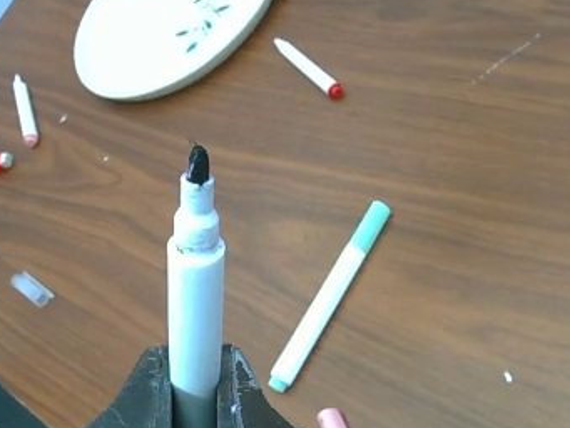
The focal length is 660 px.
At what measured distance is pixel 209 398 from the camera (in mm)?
115

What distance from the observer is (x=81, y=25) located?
0.619 meters

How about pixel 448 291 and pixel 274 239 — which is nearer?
pixel 448 291

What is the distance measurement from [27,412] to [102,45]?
1.089 feet

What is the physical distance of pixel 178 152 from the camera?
499 millimetres

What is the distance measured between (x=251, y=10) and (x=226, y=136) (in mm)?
104

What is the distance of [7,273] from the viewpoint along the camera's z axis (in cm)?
51.8

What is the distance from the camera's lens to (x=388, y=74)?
448 millimetres

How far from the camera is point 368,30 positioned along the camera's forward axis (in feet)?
1.559

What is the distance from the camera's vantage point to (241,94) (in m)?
0.500

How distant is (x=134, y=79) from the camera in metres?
0.551

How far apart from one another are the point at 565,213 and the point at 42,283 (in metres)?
0.362

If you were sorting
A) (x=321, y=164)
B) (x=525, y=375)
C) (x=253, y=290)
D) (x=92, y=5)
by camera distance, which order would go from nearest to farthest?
(x=525, y=375)
(x=253, y=290)
(x=321, y=164)
(x=92, y=5)

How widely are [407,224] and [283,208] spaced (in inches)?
3.27

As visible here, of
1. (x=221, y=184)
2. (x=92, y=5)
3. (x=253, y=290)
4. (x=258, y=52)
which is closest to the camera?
(x=253, y=290)

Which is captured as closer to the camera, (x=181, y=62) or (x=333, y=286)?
(x=333, y=286)

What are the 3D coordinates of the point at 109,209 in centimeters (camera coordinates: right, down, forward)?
(-13.6, -0.3, 50.0)

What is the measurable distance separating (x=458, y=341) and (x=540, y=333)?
0.038 meters

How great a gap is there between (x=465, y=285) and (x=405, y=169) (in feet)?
0.279

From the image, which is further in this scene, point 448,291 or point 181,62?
point 181,62

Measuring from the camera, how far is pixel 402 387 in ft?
1.110

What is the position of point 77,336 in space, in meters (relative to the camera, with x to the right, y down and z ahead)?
(-0.148, 0.087, 0.450)

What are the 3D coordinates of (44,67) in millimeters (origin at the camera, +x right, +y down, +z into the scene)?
(-240, -146, 647)
